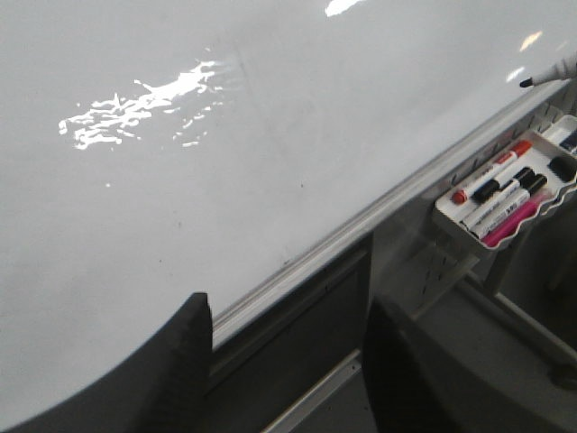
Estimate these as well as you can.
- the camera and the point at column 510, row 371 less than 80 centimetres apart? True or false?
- False
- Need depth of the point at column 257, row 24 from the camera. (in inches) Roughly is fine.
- 12 inches
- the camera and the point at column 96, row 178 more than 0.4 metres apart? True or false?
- False
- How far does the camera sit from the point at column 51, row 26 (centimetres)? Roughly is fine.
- 24 centimetres
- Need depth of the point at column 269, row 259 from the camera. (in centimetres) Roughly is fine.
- 33 centimetres
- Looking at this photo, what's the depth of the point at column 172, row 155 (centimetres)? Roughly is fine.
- 28 centimetres
